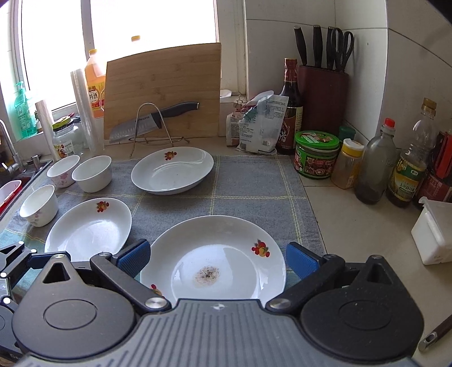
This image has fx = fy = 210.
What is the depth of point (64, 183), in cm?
44.7
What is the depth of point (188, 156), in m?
0.50
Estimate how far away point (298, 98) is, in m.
0.43
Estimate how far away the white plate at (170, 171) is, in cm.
45.3
